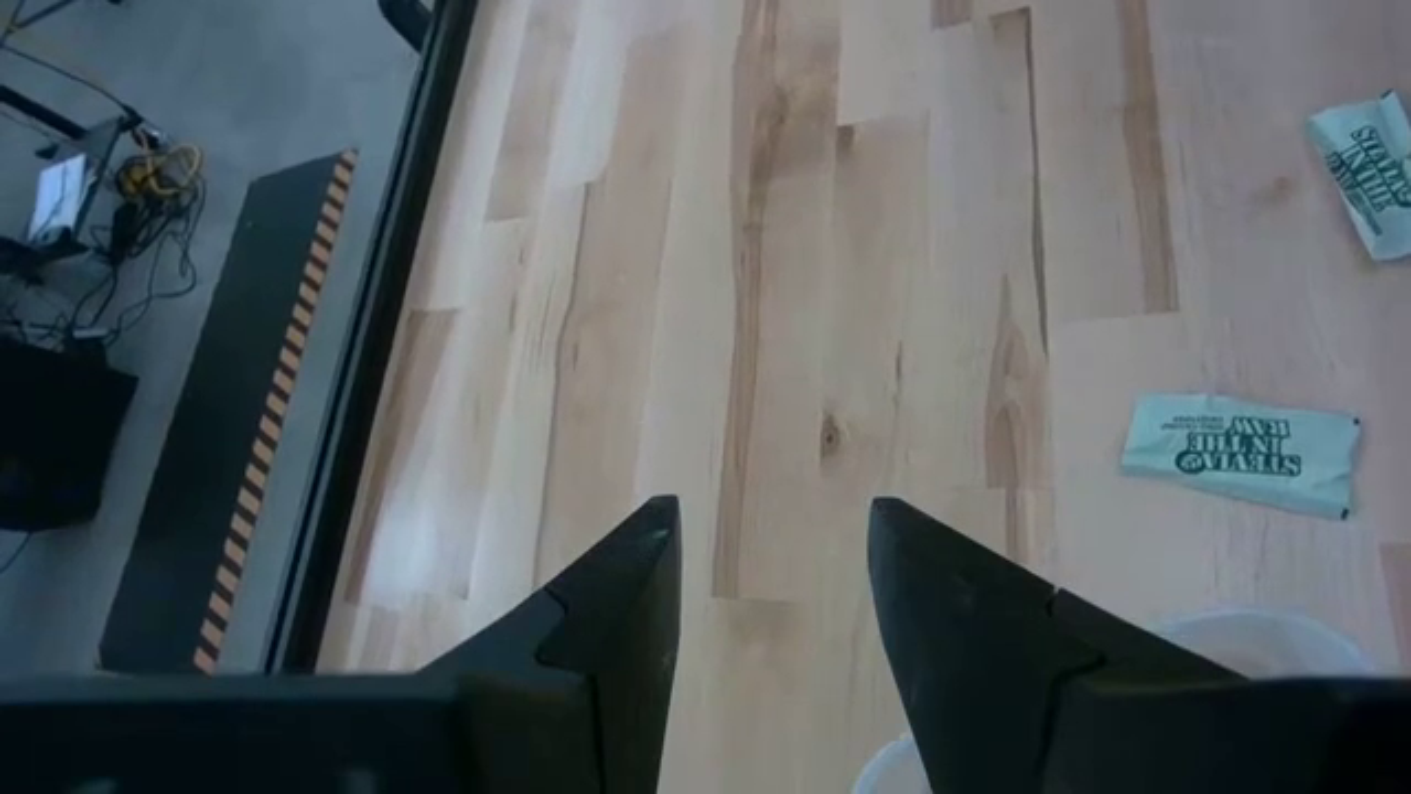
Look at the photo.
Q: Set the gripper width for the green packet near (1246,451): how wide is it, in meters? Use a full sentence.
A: In reality, the green packet near (1246,451) is 0.030 meters wide.
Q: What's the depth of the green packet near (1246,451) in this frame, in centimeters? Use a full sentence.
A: In this image, the depth of the green packet near (1246,451) is roughly 22.7 centimeters.
